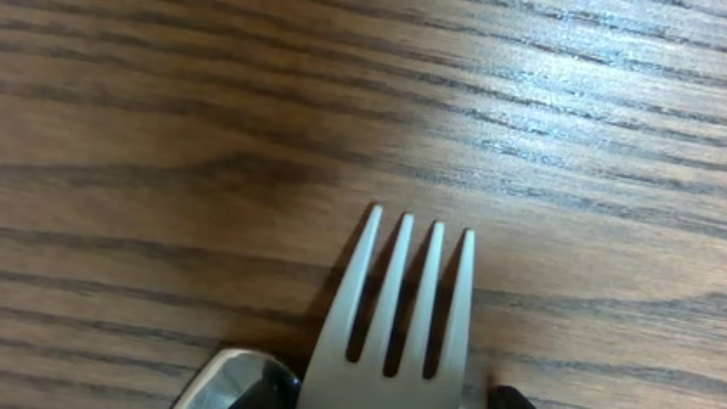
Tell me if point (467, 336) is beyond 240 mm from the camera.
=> No
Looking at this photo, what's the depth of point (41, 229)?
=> The depth is 94 mm.
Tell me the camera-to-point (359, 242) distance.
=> Estimated at 91 mm.
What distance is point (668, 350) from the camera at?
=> 94 mm, roughly.
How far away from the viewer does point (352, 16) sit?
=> It's about 83 mm away.
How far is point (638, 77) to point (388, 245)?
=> 46 mm or so.
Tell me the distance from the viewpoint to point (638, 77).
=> Around 83 mm.
